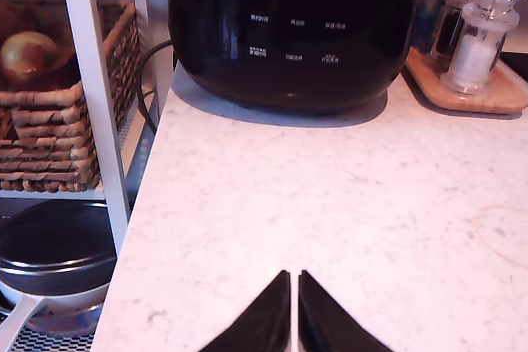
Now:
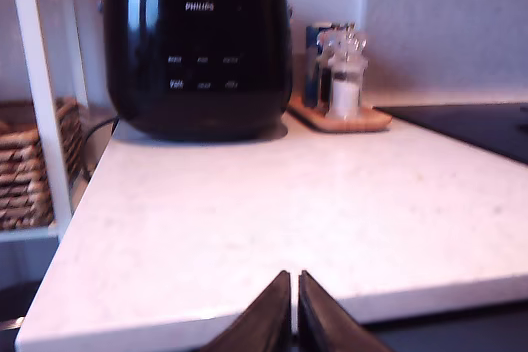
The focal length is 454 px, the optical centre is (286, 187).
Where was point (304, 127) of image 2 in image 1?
[409, 92]
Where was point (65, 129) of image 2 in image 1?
[118, 55]
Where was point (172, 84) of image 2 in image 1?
[252, 51]
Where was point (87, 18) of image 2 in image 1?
out of view
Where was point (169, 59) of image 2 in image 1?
[252, 17]
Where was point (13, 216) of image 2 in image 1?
[55, 179]
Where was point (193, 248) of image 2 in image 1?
out of view
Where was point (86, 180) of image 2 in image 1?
[141, 112]
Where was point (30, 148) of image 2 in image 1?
[72, 109]
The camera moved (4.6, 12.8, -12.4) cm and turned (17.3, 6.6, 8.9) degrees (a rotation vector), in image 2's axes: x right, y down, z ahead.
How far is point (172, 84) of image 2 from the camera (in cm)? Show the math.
Same point in image 1: (252, 51)
Lens distortion: small
Without the rotation = (252, 51) rotated by (-17.3, -6.6, -8.9) degrees = (191, 201)
Parallax in y = 201 − 84 = 117 px
Pixels from centre = 201 − 187 = 14 px
Depth = (focal length × move down − pixels from centre × move ahead) / parallax = (454 × 12.8 − 14 × (-12.4)) / 117 = (5811.2 − (-173.6)) / 117 = 5984.8 / 117 = 51.2 cm
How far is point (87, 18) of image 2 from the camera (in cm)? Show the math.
Same point in image 1: out of view, so can't triangulate
Estimated depth ≈ 72.3 cm
